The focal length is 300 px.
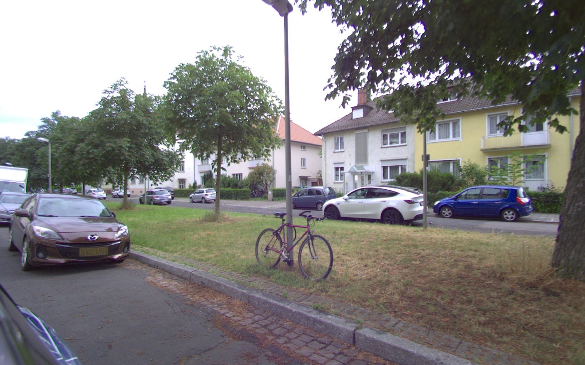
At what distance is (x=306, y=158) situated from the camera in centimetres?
4007

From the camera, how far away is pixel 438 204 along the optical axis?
1605cm

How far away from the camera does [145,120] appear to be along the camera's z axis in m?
18.2

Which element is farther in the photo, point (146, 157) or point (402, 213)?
point (146, 157)

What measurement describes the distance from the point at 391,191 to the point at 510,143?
44.9ft

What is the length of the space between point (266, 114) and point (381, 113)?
18.5 meters

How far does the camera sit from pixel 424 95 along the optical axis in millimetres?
6684

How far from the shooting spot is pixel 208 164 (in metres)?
45.5

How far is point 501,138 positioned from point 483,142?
1120 mm

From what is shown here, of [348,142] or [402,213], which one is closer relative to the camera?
[402,213]

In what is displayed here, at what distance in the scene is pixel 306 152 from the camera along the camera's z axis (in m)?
40.1

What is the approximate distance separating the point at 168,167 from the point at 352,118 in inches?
695

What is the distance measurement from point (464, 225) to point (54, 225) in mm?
10586

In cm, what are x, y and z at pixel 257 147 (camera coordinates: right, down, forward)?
(-140, -152, 1386)

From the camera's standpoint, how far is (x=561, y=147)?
61.1ft

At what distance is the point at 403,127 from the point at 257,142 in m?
16.8

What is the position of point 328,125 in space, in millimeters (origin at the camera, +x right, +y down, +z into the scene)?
(4074, -5480, 30705)

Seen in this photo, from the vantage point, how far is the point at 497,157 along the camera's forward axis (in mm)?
19314

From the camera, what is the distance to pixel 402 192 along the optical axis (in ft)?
39.1

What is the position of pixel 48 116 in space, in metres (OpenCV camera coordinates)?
(-24.31, -6.45, 30.83)

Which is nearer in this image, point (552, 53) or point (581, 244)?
point (552, 53)

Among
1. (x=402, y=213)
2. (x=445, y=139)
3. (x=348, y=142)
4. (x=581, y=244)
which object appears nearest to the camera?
(x=581, y=244)

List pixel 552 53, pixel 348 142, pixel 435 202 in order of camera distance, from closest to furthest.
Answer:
1. pixel 552 53
2. pixel 435 202
3. pixel 348 142
